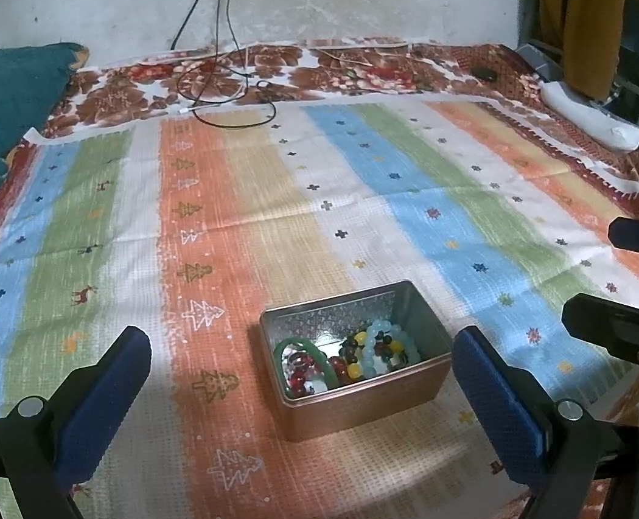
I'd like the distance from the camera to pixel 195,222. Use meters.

~0.478m.

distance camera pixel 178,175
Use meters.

~0.562m.

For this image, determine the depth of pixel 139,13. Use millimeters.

~825mm.

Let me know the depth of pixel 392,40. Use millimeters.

~1101mm.

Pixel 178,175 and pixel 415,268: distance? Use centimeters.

~39.1cm.

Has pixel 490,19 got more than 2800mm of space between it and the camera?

Nope.

